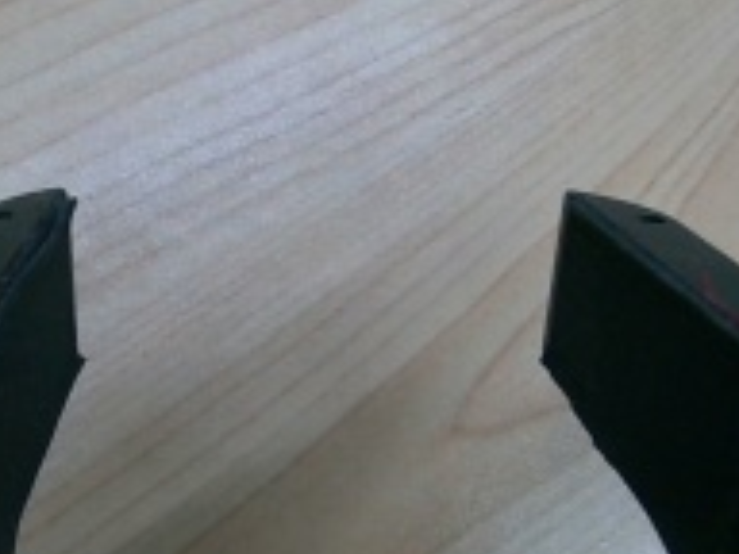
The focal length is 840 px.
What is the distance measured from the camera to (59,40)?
139 mm

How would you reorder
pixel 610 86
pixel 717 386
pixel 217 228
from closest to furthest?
pixel 717 386 → pixel 217 228 → pixel 610 86

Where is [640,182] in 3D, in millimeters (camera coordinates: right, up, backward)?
(46, 17, -155)

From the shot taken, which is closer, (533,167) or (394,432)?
(394,432)

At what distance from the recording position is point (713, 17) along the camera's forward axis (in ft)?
0.560

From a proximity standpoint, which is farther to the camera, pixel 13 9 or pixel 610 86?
pixel 610 86

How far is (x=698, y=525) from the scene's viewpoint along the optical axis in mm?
83

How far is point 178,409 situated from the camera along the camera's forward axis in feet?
0.409

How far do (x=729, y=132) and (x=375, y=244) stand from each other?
71 mm

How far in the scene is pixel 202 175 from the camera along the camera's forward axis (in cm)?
13.7

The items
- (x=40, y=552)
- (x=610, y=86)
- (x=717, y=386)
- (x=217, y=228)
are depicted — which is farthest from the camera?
(x=610, y=86)

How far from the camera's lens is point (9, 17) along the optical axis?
0.138 metres

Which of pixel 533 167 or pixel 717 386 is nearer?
pixel 717 386

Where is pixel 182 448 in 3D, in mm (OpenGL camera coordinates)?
(-28, -25, -123)

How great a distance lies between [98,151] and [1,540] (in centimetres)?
7.9

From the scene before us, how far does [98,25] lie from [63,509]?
8.2cm

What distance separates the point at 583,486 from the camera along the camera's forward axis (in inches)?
5.29

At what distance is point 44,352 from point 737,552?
2.62 inches

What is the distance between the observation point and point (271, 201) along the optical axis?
138mm

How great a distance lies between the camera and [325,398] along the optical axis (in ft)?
0.427

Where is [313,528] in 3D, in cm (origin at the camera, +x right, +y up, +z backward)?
(-0.9, -3.6, -12.4)

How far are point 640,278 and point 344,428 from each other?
56mm
